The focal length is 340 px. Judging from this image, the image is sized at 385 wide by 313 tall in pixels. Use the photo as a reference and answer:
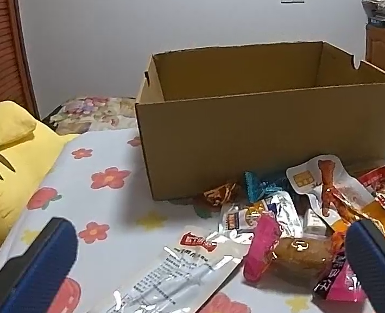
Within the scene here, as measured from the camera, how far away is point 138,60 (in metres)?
2.227

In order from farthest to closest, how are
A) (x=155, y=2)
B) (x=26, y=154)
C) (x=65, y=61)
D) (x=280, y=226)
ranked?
(x=65, y=61)
(x=155, y=2)
(x=26, y=154)
(x=280, y=226)

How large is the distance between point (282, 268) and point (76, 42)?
7.410ft

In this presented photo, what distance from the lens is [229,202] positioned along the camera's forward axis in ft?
1.198

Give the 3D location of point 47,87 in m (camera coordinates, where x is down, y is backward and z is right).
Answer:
(-0.495, -2.290, -1.094)

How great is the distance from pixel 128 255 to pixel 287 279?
154 mm

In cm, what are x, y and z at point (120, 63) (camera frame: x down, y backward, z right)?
(-63.9, -223.6, -51.1)

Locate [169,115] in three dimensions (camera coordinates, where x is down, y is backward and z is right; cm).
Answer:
(-4.2, -33.9, -2.3)

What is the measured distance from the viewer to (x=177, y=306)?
0.827ft

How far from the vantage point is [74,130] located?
4.129 feet

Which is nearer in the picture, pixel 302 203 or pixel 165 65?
pixel 302 203

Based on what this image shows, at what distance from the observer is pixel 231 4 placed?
6.747 feet

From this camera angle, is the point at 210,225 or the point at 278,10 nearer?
the point at 210,225

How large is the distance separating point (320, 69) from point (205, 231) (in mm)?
380

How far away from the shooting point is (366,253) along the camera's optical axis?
0.309ft

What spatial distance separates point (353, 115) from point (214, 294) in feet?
0.814

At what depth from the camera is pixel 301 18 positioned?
2105 mm

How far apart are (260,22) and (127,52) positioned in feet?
3.081

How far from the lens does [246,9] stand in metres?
2.080

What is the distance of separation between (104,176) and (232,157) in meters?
0.190

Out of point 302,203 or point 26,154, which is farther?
point 26,154

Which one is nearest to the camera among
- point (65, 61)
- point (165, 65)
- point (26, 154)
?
point (165, 65)

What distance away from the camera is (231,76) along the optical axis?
562 millimetres
